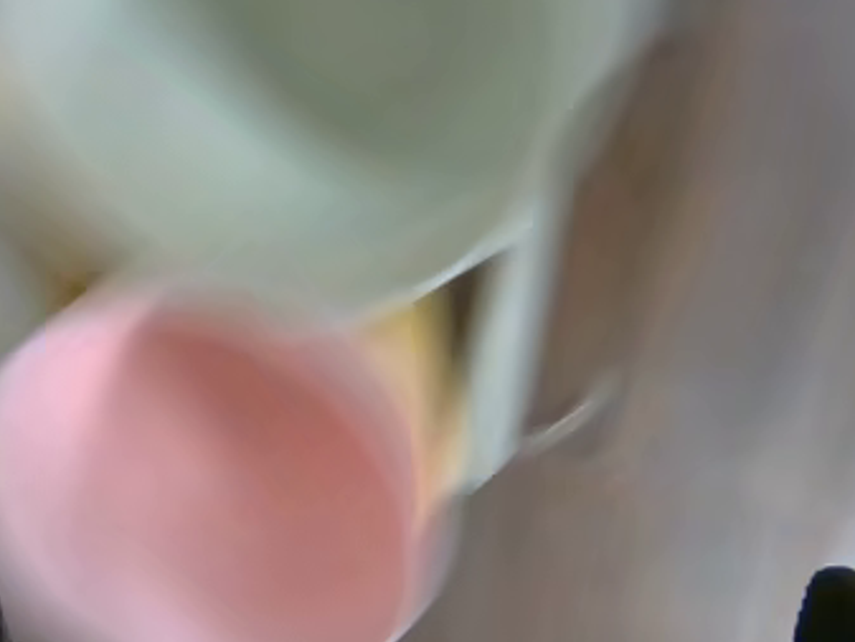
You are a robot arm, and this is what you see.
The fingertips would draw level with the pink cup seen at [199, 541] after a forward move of 37 mm.
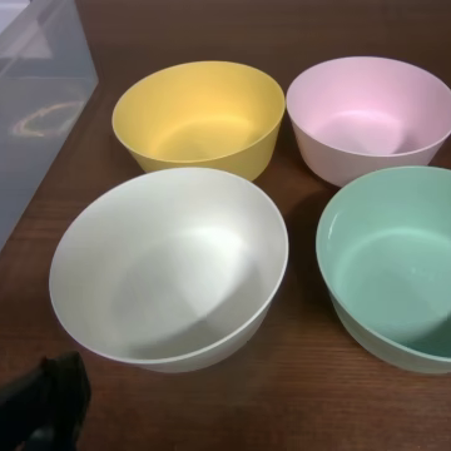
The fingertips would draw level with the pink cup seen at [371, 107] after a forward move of 277 mm.
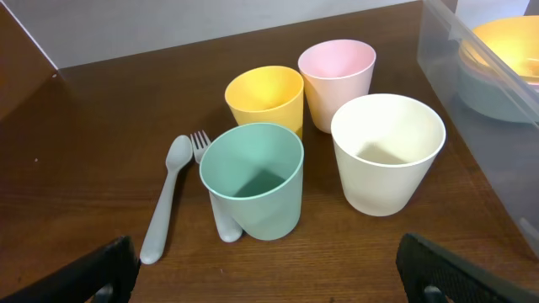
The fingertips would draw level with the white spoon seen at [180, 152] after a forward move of 227 mm.
